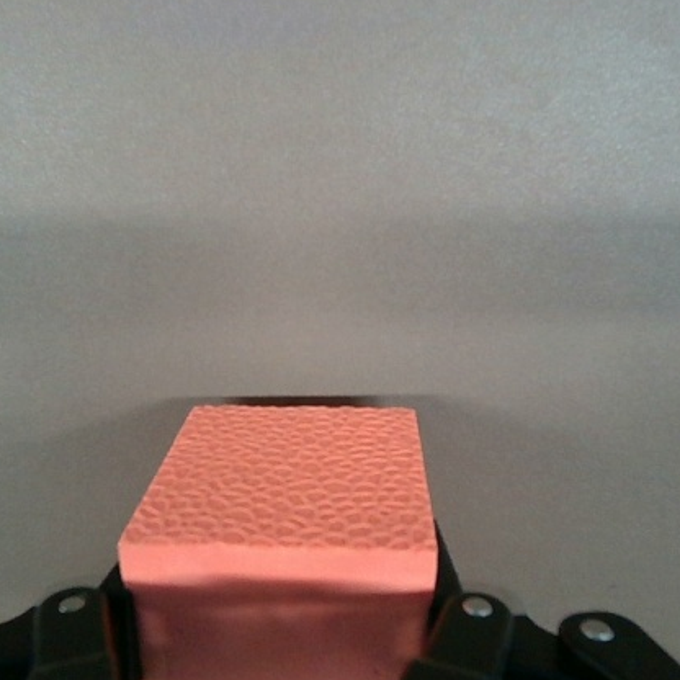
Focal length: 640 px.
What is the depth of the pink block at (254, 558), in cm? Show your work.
Physical size ≈ 5.7 cm
Edge pixels: (120, 558), (435, 558)
Size in pixels = 435 - 120 = 315 px
Depth = focal length × physical size / size in pixels = 640 × 5.7 / 315 = 11.6 cm
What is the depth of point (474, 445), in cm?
18.8
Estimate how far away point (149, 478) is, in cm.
18.5
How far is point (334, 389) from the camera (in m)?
0.18
